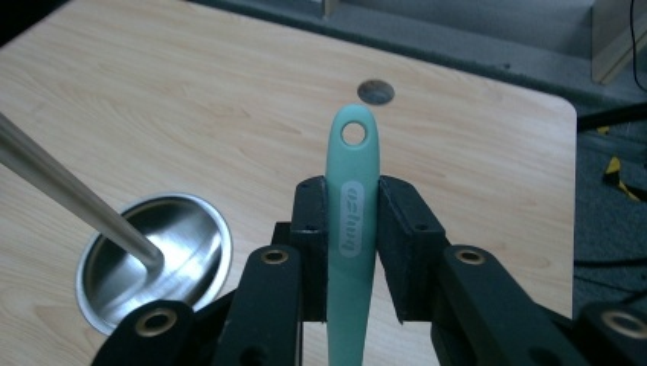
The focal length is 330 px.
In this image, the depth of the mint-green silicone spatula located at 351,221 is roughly 10 centimetres.
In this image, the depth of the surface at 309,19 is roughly 154 centimetres.
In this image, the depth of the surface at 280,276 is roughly 6 centimetres.
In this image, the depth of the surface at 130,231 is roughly 28 centimetres.
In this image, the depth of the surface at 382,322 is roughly 29 centimetres.
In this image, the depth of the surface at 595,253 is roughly 96 centimetres.
